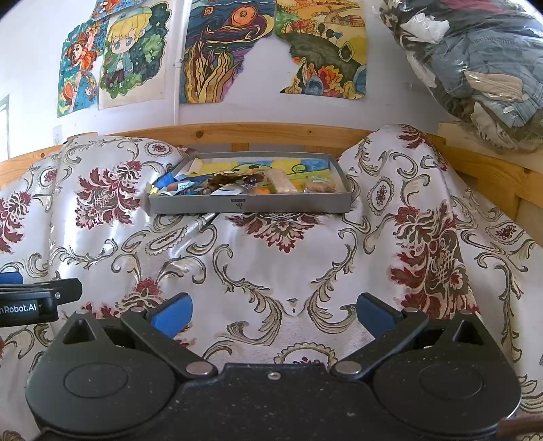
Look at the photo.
How much is the distance from the patterned cloth located at [271, 271] to the point at [223, 305]? Tell me briefly. Roughly 0.082 m.
Quick one: depth of the patterned cloth located at [271, 271]? Tell me briefly. Roughly 0.341 m from the viewpoint.
Say how much deeper the wooden rail located at [258, 132] sits than the grey tray located at [251, 205]. Tell me briefly. 0.199 m behind.
Judging from the image, how far is the point at [440, 85] from the point at [108, 133]? Tell me briefly. Looks like 0.953 m.
is the snacks located at [238, 185] nearer to camera compared to the point at [158, 85] yes
Is the point at [378, 313] more distant from the camera than 0.07 m? yes
I want to know how far the snacks located at [238, 185] is from the wooden rail located at [258, 132]. Answer in a sentence. I'd say 0.264 m.
